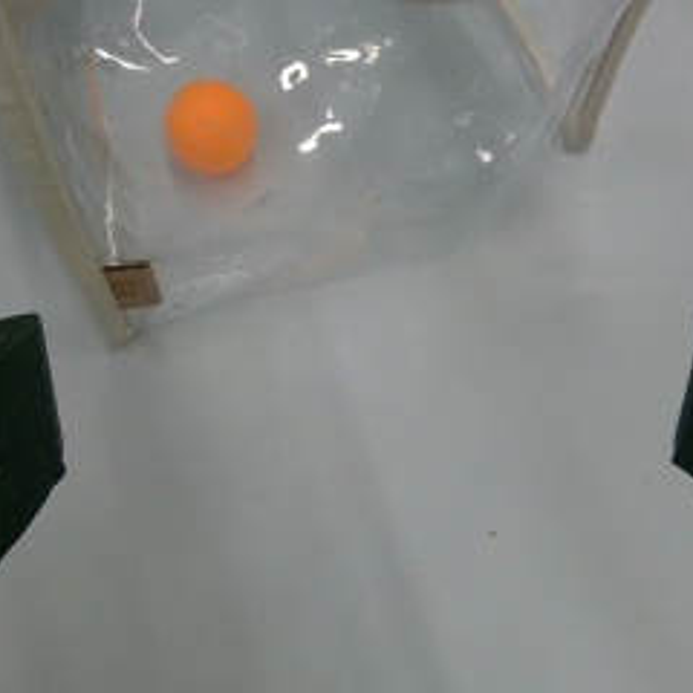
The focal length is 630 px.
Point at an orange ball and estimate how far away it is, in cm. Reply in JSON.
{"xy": [209, 114], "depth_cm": 27.4}
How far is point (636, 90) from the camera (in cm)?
29.9
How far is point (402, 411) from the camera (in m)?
0.264
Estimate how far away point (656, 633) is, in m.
0.239
